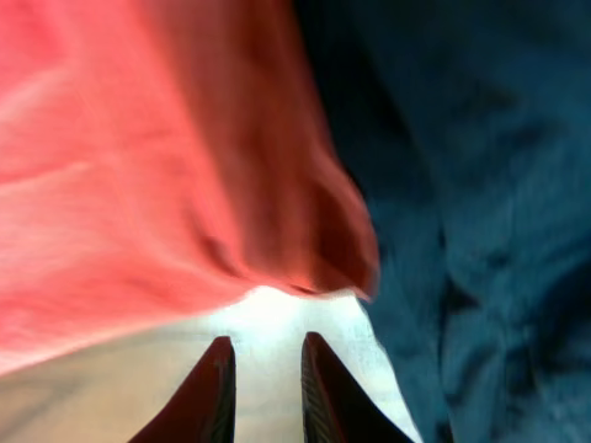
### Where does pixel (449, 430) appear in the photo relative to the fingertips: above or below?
Below

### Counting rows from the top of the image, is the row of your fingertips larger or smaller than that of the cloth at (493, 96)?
Larger

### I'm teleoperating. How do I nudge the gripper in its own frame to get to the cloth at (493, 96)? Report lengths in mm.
Right by 58mm; up by 58mm; forward by 35mm

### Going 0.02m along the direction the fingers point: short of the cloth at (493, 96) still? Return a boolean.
True

